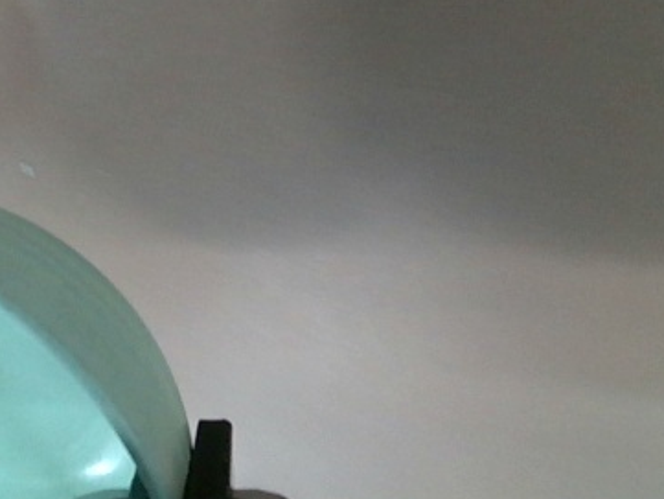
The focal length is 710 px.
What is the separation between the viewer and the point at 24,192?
346 mm

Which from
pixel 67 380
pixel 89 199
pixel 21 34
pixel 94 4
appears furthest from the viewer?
pixel 89 199

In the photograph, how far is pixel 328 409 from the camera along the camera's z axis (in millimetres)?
386

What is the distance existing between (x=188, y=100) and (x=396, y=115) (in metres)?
0.080

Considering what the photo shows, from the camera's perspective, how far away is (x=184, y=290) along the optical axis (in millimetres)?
357

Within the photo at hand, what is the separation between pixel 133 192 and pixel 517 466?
223mm

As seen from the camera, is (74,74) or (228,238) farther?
(228,238)

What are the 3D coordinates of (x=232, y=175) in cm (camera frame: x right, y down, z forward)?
(-4.0, -3.0, 28.2)

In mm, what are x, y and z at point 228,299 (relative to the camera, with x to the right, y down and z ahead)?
(-51, 24, 348)

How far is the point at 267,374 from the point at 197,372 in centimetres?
5.2

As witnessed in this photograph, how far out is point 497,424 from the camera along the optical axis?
13.38 inches

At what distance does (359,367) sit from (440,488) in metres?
0.099

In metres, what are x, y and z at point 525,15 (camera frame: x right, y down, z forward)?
(0.051, -0.062, 0.193)

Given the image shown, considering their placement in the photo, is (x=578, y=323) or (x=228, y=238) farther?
(x=228, y=238)

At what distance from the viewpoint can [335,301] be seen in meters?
0.318

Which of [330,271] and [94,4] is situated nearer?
[94,4]

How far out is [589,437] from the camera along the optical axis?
324mm

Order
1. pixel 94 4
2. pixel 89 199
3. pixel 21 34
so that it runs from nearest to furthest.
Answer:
pixel 94 4 < pixel 21 34 < pixel 89 199

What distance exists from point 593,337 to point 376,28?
0.144 metres

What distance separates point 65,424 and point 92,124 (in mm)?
149

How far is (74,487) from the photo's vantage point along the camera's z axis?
0.184 meters

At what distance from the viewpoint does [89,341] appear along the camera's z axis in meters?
0.114

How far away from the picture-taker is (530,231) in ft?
0.818
